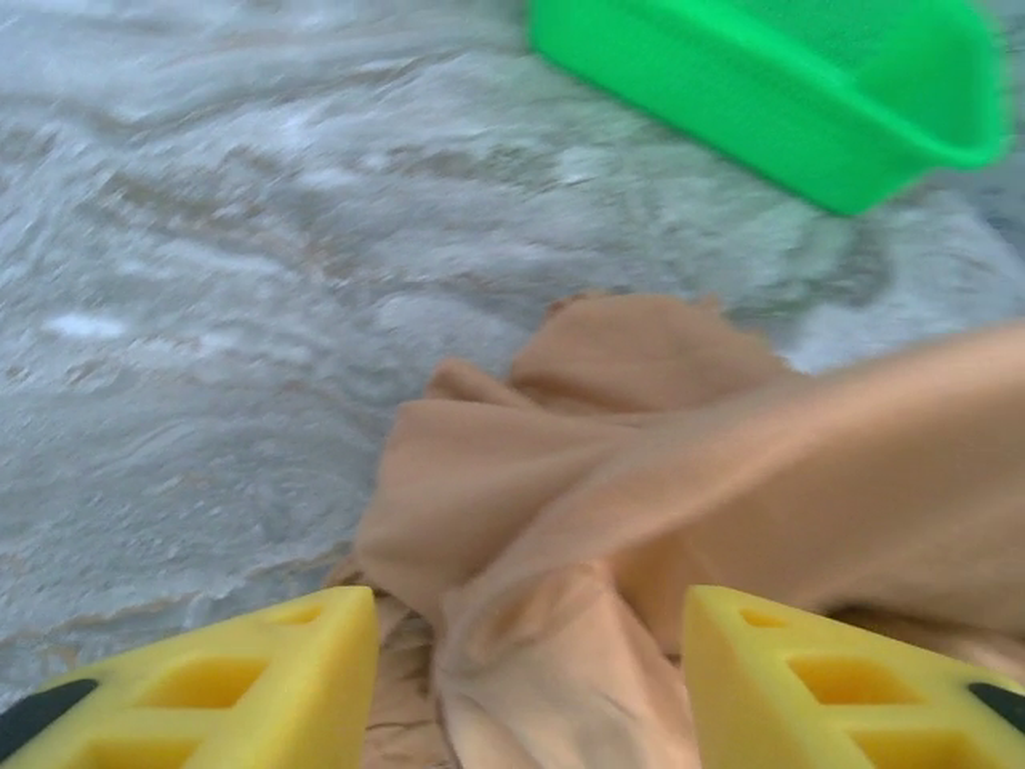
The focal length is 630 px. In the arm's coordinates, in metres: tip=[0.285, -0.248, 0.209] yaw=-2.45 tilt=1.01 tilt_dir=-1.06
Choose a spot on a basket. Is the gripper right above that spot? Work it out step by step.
Basket: at (838, 96)
Where the gripper would land: (405, 704)
Offset right in the image ≈ 0.228 m
Offset up in the image ≈ 0.342 m
Image right, in the arm's axes = (cos(yaw), sin(yaw)) = (cos(-2.45), sin(-2.45)) = (-0.770, -0.638)
Image up, in the arm's axes = (-sin(yaw), cos(yaw)) = (0.638, -0.770)
Move = offset right · image right + offset up · image up = 0.228 · (-0.770, -0.638) + 0.342 · (0.638, -0.770) = (0.043, -0.409) m
Goal = tip + move = (0.285, -0.248) + (0.043, -0.409) = (0.328, -0.657) m
Length of the move = √(0.043² + (-0.409)²) = 0.411 m
Lined up (within 0.02 m)? 0.411 ≥ 0.02, so no
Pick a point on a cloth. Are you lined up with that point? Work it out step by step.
Cloth: at (625, 500)
Where the gripper would land: (405, 704)
Offset right in the image ≈ 0.032 m
Offset up in the image ≈ 0.034 m
Image right, in the arm's axes = (cos(yaw), sin(yaw)) = (cos(-2.45), sin(-2.45)) = (-0.770, -0.638)
Image up, in the arm's axes = (-sin(yaw), cos(yaw)) = (0.638, -0.770)
Move = offset right · image right + offset up · image up = 0.032 · (-0.770, -0.638) + 0.034 · (0.638, -0.770) = (-0.003, -0.047) m
Goal = tip + move = (0.285, -0.248) + (-0.003, -0.047) = (0.282, -0.295) m
Length of the move = √((-0.003)² + (-0.047)²) = 0.047 m
Lined up (within 0.02 m)? 0.047 ≥ 0.02, so no
